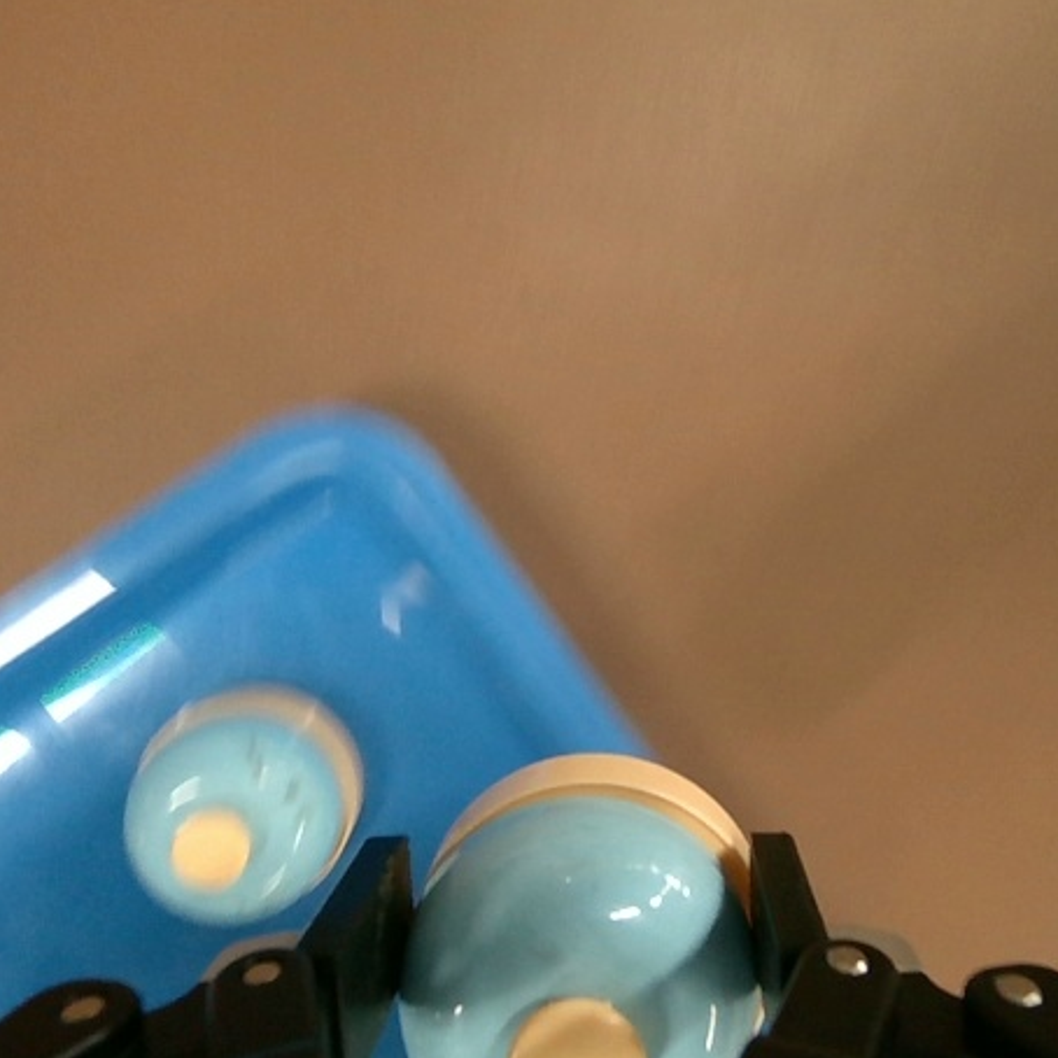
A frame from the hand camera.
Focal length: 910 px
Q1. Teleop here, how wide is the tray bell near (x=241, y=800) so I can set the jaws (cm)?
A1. 6 cm

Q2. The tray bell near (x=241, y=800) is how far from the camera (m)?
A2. 0.24 m

